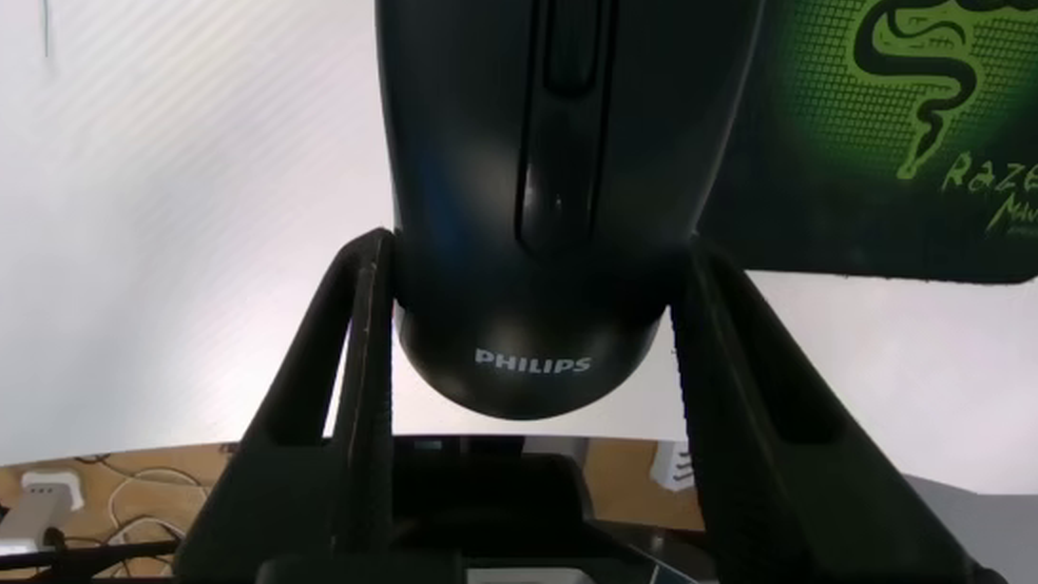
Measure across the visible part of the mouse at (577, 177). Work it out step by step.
Physical size ≈ 5.2 cm
Endpoints: (392, 177), (713, 177)
Apparent size = 713 − 392 = 321 px
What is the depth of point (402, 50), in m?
0.090
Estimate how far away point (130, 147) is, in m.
0.241
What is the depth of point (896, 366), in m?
0.359
